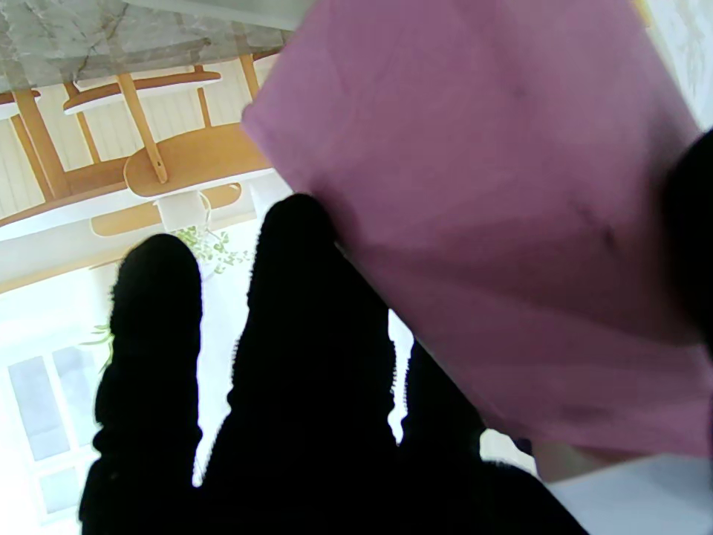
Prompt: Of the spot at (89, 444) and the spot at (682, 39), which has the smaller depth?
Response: the spot at (89, 444)

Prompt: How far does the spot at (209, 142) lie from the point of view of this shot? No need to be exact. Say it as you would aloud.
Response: forty-two centimetres

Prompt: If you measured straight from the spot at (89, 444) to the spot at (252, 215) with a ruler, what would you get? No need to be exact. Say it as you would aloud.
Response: twenty-seven centimetres

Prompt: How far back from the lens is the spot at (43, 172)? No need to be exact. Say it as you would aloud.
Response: thirty-eight centimetres

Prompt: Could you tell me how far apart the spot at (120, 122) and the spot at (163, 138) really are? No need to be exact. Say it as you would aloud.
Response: four centimetres

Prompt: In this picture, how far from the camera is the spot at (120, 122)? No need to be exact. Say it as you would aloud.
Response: forty centimetres

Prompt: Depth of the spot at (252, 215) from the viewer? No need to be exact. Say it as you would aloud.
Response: forty-two centimetres

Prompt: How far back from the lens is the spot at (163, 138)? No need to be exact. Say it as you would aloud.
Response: forty-one centimetres

